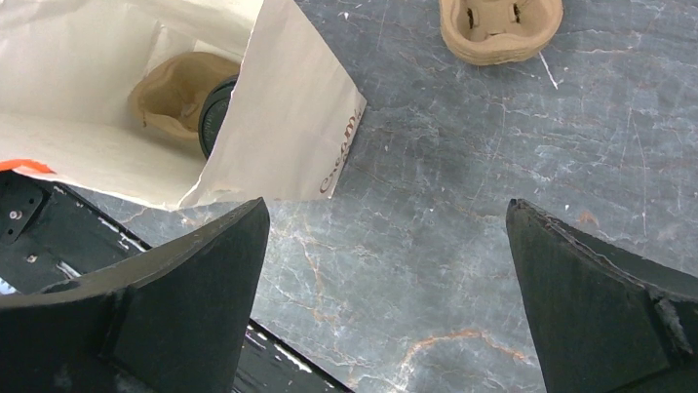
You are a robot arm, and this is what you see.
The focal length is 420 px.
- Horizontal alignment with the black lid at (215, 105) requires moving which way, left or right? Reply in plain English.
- The black lid at (215, 105) lies to the gripper's left.
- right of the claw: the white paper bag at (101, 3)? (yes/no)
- No.
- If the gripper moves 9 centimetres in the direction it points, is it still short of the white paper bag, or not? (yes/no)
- Yes.
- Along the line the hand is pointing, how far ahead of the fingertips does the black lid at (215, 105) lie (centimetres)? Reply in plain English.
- Only counting the approach direction, the black lid at (215, 105) is forward of the fingertip plane by 15.4 centimetres.
